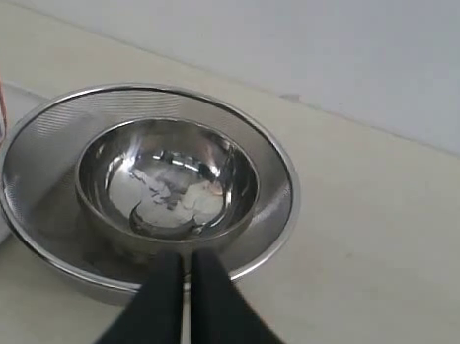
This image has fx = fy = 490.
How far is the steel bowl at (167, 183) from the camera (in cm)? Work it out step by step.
Physical span ≈ 14.1 cm
Edges: (76, 189), (257, 192)
Apparent span = √((257 - 76)² + (192 - 189)²) = 181 px
Depth = focal length × physical span / apparent span = 490 × 14.1 / 181 = 38.2 cm
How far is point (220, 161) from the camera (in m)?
0.424
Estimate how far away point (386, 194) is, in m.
0.503
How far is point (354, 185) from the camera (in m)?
0.508
